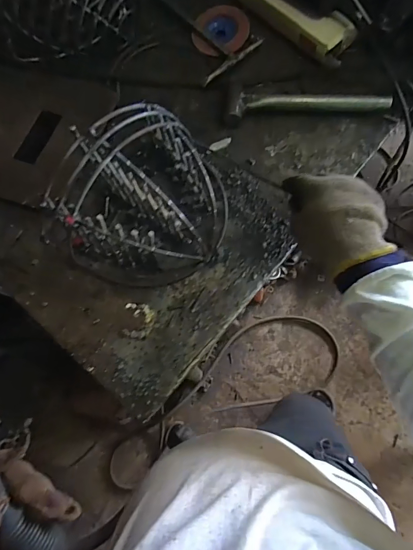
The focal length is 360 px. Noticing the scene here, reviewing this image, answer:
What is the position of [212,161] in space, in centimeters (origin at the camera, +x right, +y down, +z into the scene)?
(0.9, -16.7, 53.1)

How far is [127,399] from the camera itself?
1.394 feet

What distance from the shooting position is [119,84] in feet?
1.914

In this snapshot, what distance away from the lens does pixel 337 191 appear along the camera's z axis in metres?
0.371

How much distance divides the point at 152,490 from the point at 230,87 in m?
0.532

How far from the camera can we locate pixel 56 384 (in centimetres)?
132.3

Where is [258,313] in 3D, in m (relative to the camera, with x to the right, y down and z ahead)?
(0.193, 0.144, 1.341)

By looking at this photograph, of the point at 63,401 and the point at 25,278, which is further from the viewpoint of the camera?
the point at 63,401

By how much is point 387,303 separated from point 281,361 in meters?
1.019

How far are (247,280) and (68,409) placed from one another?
1104 mm

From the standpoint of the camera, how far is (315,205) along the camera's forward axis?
14.84 inches

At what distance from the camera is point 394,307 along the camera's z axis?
0.320 m

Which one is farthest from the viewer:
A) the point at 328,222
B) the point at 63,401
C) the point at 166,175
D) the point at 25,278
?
the point at 63,401

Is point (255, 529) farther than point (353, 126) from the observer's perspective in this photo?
No

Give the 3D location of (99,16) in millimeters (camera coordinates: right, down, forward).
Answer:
(-157, -379, 529)

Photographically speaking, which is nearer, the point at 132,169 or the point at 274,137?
the point at 132,169

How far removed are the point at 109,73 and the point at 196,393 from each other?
1013 mm

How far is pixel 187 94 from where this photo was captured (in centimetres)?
57.6

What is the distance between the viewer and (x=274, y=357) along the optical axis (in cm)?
129.8

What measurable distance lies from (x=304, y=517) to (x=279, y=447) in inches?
3.87

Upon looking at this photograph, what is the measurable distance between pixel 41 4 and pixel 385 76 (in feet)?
1.649

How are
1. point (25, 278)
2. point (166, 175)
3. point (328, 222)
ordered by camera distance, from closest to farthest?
point (328, 222), point (25, 278), point (166, 175)

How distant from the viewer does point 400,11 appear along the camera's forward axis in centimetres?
50.8
